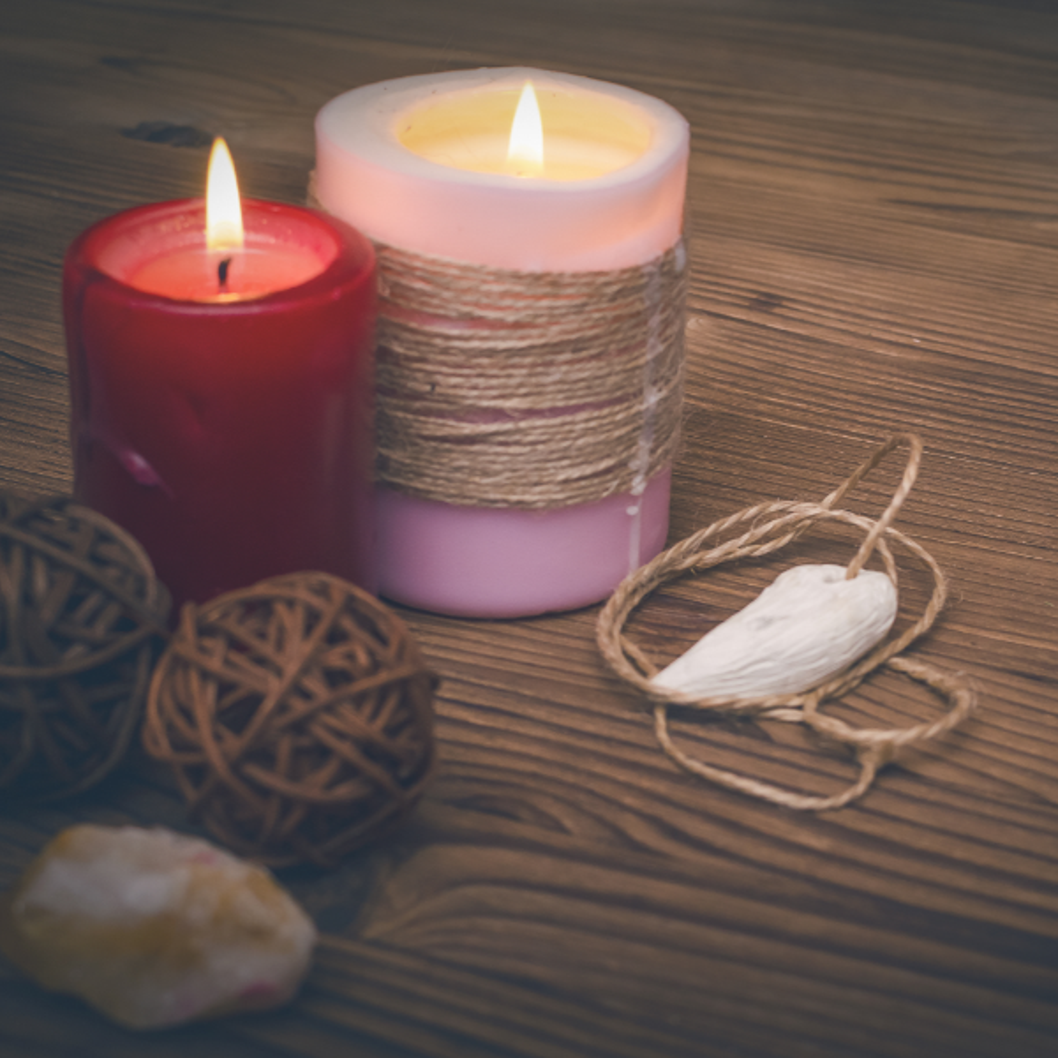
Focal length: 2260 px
Hey, how wide's the twine wrapped candle at (517, 328), in millimeters? Return JSON.
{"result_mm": 59}

What width must the gripper clear to close on the red candle at (226, 392), in millimeters? Return JSON.
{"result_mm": 55}

What is the longest measurement of the twine wrapped candle at (517, 328), in millimeters? Return JSON.
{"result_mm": 105}

Please compute the straight-line distance between the woven wicker ball at (13, 648) and the white stone at (154, 928). Give it in millimeters. Return JSON.
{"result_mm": 53}

What distance is the white stone at (154, 928) from the camera at, in millimeters? Return JSON.
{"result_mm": 358}

